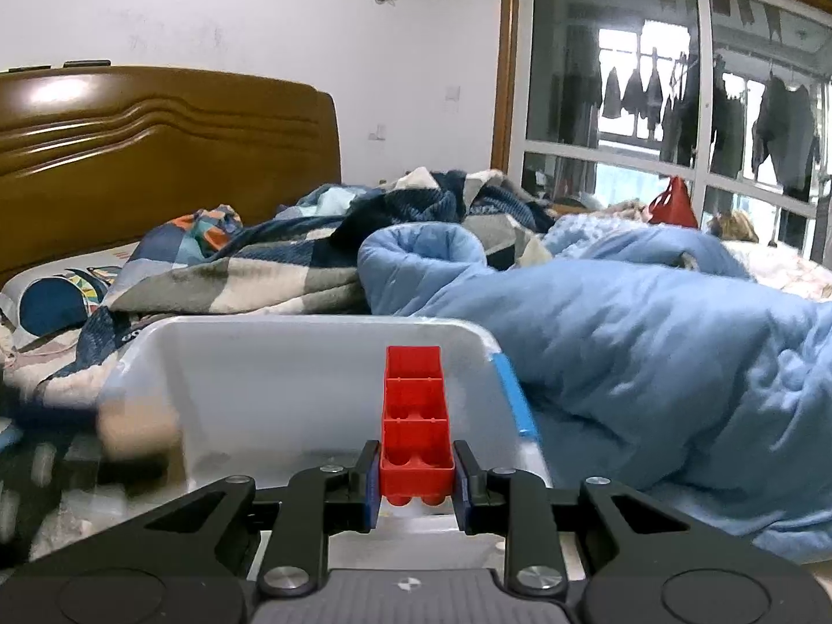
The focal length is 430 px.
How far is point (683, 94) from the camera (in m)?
1.74
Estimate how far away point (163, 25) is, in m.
0.95
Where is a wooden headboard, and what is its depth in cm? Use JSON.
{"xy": [132, 135], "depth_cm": 95.4}
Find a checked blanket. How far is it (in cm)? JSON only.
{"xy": [236, 274], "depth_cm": 61.1}
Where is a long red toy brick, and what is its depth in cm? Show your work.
Location: (416, 418)
Endpoints: (381, 425), (449, 425)
Apparent span = 449 − 381 = 68 px
Actual span ≈ 2.2 cm
Distance = focal length × actual span / apparent span = 430 × 2.2 / 68 = 13.9 cm
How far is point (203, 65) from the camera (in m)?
1.14
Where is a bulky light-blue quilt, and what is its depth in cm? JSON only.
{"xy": [681, 343], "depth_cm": 27.1}
